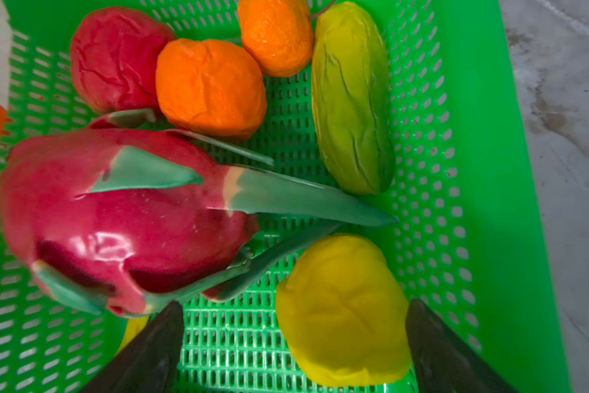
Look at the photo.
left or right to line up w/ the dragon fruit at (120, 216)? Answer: Left
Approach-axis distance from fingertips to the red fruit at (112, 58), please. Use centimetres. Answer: 11.2cm
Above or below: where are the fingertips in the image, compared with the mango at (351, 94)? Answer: Below
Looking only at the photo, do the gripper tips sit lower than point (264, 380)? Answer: Nope
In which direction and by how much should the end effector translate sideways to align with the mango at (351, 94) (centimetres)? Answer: Right: 3.3cm
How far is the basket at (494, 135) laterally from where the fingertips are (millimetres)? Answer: Right: 72mm
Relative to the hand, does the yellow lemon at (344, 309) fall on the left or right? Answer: Right
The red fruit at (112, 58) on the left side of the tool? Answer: Yep
